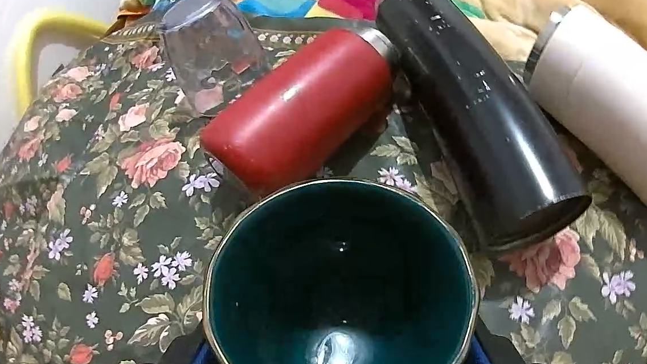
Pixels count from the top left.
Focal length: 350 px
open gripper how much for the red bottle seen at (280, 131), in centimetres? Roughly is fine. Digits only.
6
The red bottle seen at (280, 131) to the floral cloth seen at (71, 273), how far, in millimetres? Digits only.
188
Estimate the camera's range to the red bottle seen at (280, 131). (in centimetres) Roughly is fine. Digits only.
16
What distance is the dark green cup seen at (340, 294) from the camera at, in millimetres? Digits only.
126
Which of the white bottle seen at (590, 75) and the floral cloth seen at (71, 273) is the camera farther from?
floral cloth
